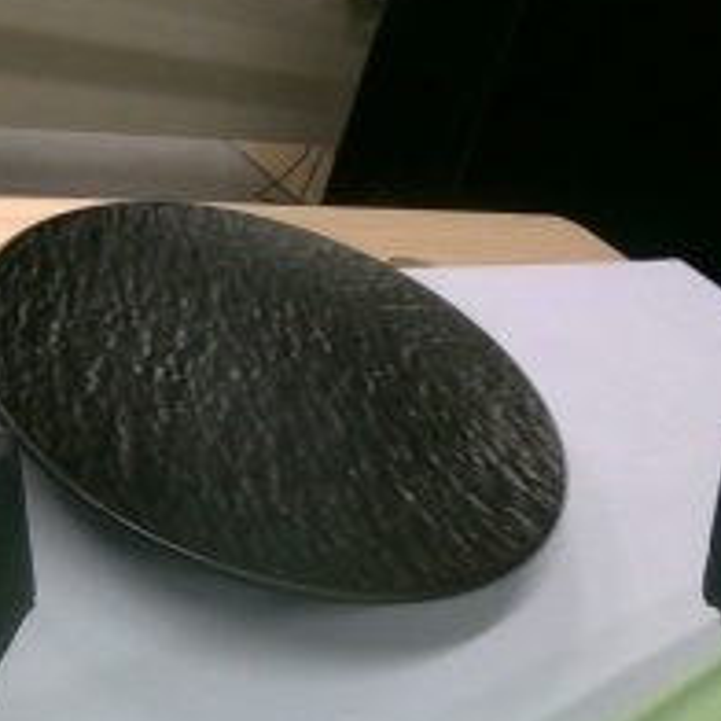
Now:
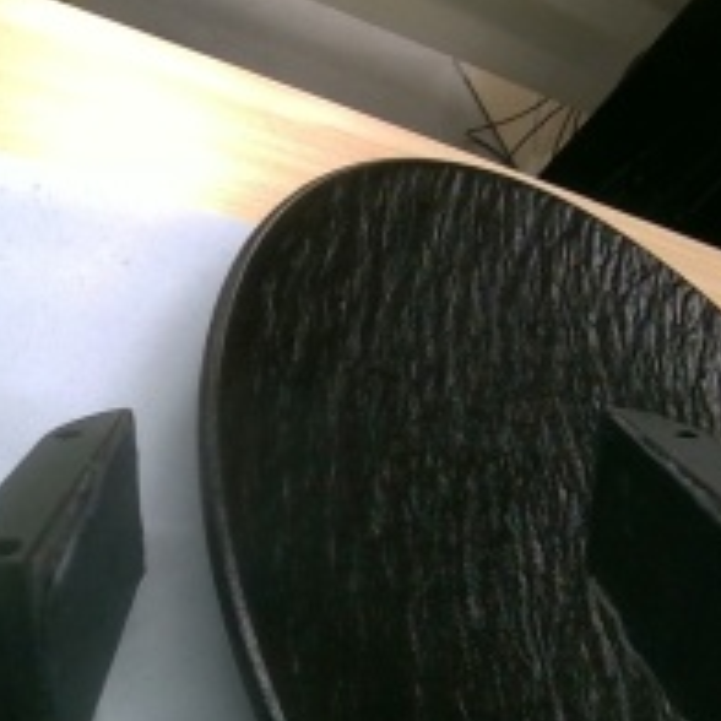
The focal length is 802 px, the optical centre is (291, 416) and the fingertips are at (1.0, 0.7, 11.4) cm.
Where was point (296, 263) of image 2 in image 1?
[10, 278]
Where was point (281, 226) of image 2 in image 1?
out of view
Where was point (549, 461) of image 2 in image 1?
[213, 345]
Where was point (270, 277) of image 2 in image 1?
out of view
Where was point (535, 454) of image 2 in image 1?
[202, 344]
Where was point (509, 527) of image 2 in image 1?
[187, 386]
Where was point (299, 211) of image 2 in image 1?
[6, 253]
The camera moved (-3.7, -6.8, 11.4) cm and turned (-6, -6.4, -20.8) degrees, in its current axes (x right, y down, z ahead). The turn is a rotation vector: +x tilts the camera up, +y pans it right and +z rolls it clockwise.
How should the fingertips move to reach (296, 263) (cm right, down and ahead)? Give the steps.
Same point in image 1: (10, 278)
Lens distortion: small
Without the rotation = (10, 278) rotated by (6, 6.4, 20.8) degrees = (180, 121)
Parallax in y = 121 − 263 = -142 px
Pixels from centre = 121 − 416 = -295 px
Depth = (focal length × move down − pixels from centre × move ahead) ÷ parallax = (802 × (-6.8) − (-295) × 11.4) ÷ (-142) = (-5453.6 − (-3363)) ÷ (-142) = -2090.6 ÷ (-142) = 14.7 cm
Right of the camera = (x − centre x) × depth ÷ focal length = (296 − 291) × 14.7 ÷ 802 = 0.1 cm
Down from the camera = (y − centre y) × depth ÷ focal length = (263 − 416) × 14.7 ÷ 802 = -2.8 cm
Offset = (right, down, depth) − fingertips = (0.1, -2.8, 14.7) − (1.0, 0.7, 11.4) = (-0.9, -3.5, 3.3) cm
If I closed now, would that point be between the fingertips? no
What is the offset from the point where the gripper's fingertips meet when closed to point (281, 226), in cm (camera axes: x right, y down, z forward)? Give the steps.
Same point in image 1: out of view, so can't triangulate
Estimated depth ≈ 14.8 cm
Right of the camera = (x − centre x) × depth ÷ focal length = (281 − 291) × 14.8 ÷ 802 = -0.2 cm
Down from the camera = (y − centre y) × depth ÷ focal length = (226 − 416) × 14.8 ÷ 802 = -3.5 cm
Offset = (right, down, depth) − fingertips = (-0.2, -3.5, 14.8) − (1.0, 0.7, 11.4) = (-1.2, -4.2, 3.4) cm
If I closed now, would that point be between the fingertips? no
